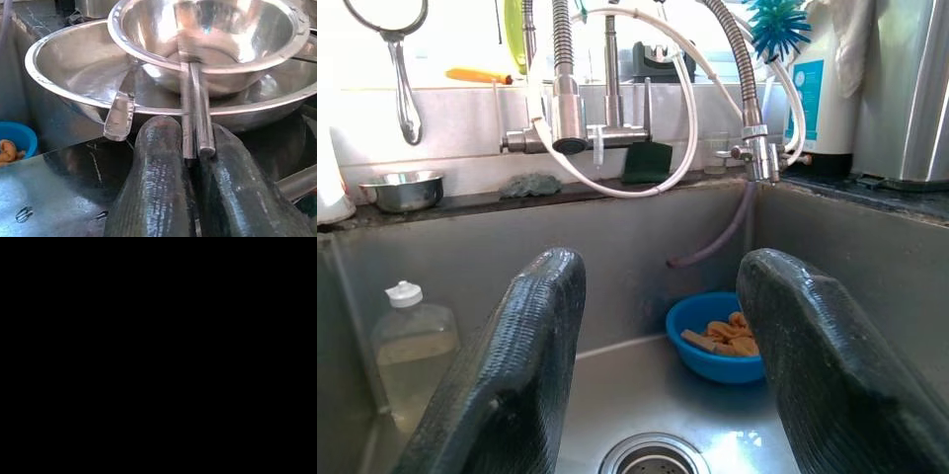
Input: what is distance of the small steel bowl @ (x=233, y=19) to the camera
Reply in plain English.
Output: Depth: 0.225 metres.
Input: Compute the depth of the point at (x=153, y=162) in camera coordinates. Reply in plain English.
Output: Roughly 0.073 metres.
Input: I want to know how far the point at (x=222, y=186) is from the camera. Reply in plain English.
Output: Depth: 0.069 metres.
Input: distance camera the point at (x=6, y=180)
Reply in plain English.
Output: Maybe 0.154 metres.
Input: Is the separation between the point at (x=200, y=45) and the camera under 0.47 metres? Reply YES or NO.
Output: YES
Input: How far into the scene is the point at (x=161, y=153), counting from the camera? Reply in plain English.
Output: About 0.076 metres from the camera.
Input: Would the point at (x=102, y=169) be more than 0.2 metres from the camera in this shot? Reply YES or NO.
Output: NO
